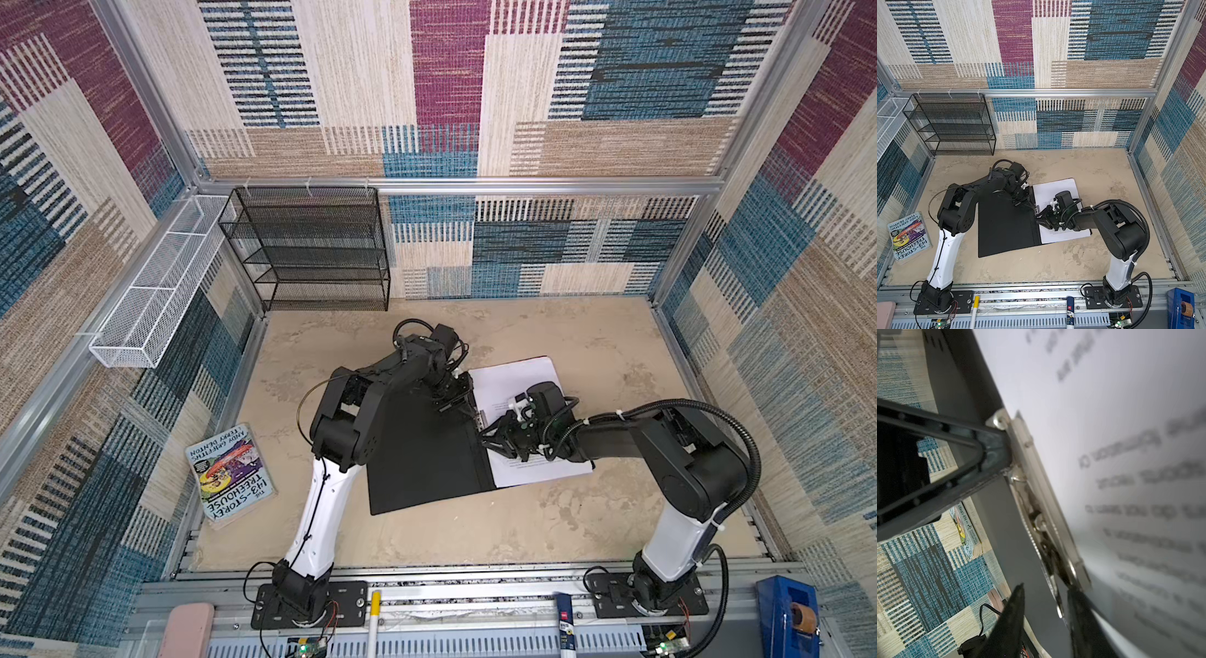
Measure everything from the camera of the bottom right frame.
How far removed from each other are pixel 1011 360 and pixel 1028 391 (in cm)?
1.2

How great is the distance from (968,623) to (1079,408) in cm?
86.0

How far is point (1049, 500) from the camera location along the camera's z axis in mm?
85

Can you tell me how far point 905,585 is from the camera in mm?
613

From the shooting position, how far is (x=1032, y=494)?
0.304ft

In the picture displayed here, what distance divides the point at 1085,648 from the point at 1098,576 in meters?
0.026

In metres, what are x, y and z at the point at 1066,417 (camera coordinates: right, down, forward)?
(0.007, -0.020, 0.052)

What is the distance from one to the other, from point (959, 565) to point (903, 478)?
0.669m

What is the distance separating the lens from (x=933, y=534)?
642mm

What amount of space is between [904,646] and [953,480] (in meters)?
0.807

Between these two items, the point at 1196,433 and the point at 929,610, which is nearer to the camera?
the point at 1196,433

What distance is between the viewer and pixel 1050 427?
6.1 centimetres

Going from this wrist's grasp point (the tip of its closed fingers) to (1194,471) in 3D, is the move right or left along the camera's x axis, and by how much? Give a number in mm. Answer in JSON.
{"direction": "right", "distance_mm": 27}

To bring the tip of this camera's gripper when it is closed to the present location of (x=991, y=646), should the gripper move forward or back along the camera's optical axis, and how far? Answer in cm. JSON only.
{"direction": "back", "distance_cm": 3.4}

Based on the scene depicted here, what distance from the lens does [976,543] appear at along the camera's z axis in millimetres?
502

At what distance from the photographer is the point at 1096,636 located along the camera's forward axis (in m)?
0.063

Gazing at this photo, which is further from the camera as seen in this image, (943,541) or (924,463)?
(943,541)

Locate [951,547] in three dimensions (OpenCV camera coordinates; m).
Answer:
(-0.318, 0.178, 0.670)

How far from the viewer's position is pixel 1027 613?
0.935ft

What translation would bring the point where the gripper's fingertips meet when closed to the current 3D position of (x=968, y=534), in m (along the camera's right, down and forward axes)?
(-0.199, 0.053, 0.412)

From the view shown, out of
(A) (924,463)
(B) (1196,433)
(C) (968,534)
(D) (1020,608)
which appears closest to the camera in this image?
(B) (1196,433)

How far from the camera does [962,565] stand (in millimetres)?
690

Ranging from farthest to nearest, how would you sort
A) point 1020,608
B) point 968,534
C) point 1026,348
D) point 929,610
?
point 929,610 → point 968,534 → point 1020,608 → point 1026,348

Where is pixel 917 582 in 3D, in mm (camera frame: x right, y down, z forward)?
(-409, 275, 628)

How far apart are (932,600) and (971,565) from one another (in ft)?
0.503

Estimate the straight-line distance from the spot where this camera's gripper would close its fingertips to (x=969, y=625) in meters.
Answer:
0.788

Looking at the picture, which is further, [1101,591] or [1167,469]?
[1101,591]
